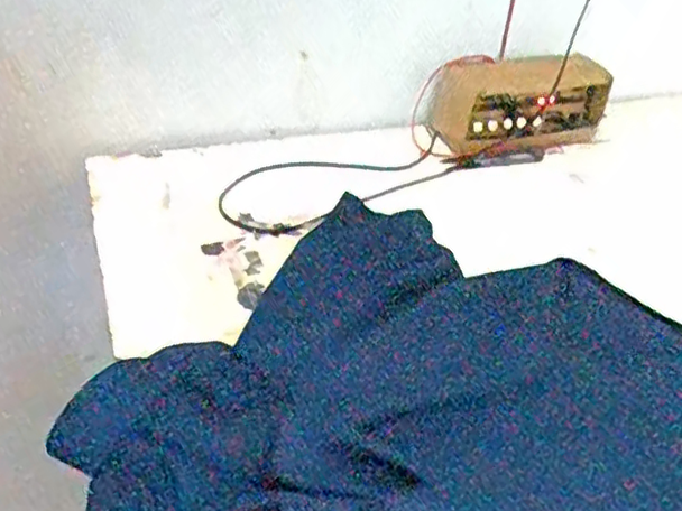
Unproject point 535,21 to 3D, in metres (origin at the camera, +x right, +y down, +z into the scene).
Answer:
(0.219, -0.263, 0.787)

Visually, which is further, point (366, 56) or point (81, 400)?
point (366, 56)

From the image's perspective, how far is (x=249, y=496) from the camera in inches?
16.33

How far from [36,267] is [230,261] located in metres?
0.177

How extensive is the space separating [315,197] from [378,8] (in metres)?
0.219

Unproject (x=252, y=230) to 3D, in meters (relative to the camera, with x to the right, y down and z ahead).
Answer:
(-0.077, -0.022, 0.613)

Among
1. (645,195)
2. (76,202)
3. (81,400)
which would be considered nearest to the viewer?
(81,400)

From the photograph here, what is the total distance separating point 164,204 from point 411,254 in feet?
0.768

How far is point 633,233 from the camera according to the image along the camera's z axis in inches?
26.89

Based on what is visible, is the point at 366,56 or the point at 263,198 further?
the point at 366,56

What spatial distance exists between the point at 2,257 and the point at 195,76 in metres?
0.239

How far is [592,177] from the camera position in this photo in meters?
0.739

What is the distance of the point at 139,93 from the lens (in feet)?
2.081

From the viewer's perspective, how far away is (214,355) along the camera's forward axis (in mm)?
471

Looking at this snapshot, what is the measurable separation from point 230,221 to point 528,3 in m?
0.418

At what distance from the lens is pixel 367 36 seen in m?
0.732

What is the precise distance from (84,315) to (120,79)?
237 mm

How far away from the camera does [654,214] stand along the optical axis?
70.7 centimetres

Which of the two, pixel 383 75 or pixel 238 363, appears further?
pixel 383 75

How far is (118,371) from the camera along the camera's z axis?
44.8 cm

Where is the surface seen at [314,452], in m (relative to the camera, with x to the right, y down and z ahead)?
(-0.016, 0.122, 0.433)

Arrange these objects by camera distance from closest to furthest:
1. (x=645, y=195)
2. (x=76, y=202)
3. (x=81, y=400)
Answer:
(x=81, y=400)
(x=76, y=202)
(x=645, y=195)

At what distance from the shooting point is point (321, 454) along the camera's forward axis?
1.422ft
